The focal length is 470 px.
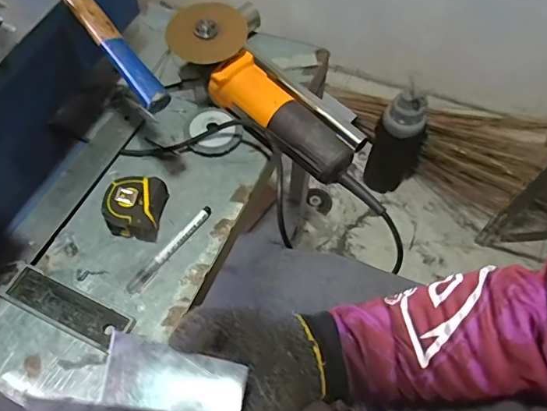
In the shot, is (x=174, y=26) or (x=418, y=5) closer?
(x=174, y=26)

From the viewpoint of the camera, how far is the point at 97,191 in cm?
57.8

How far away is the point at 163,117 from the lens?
65.6 centimetres

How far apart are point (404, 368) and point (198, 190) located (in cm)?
32.6

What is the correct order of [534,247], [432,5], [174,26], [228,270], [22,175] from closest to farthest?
1. [22,175]
2. [174,26]
3. [228,270]
4. [534,247]
5. [432,5]

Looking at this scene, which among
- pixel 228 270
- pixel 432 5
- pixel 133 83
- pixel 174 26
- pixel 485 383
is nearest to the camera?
pixel 485 383

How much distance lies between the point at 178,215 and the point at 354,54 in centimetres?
112.0

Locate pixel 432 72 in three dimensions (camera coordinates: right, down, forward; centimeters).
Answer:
(44.8, -37.3, 142.6)

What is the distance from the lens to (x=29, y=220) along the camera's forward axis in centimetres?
54.3

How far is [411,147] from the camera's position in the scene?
1.15 m

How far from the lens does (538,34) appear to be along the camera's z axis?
4.051 ft

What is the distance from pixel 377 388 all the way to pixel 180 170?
0.36 meters

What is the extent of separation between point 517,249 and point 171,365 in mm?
1044

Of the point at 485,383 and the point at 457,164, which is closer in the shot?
the point at 485,383

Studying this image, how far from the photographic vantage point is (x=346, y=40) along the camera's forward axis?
4.868ft

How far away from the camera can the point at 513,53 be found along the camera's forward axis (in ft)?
4.31

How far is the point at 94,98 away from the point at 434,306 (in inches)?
20.89

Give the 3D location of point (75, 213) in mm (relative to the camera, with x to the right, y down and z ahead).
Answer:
(-245, 9, 562)

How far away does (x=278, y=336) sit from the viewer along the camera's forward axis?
0.36m

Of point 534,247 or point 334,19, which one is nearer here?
point 534,247

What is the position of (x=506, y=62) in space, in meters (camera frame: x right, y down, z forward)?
(0.607, -0.373, 1.342)

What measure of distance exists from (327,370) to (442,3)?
4.211 feet

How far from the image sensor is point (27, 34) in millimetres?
464
